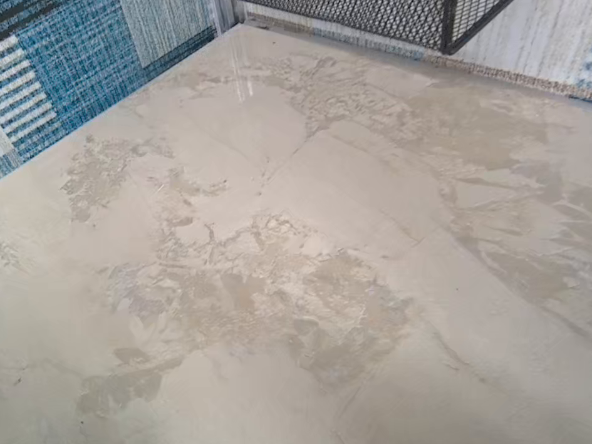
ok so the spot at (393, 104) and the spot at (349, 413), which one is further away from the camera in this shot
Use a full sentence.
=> Of the spot at (393, 104) and the spot at (349, 413), the one with the larger depth is the spot at (393, 104).
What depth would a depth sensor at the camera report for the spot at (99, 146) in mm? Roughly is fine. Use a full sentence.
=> From the viewpoint of this photo, the spot at (99, 146) is 448 mm away.
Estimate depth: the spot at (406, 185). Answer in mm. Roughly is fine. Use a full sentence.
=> The distance between the lens and the spot at (406, 185) is 354 mm.
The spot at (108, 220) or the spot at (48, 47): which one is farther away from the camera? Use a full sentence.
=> Comparing the spot at (48, 47) and the spot at (108, 220), the more distant object is the spot at (48, 47).
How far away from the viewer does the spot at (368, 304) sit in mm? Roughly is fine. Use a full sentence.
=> The depth of the spot at (368, 304) is 285 mm.
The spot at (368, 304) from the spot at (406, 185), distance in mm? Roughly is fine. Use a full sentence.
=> The distance separating the spot at (368, 304) and the spot at (406, 185) is roughly 109 mm.
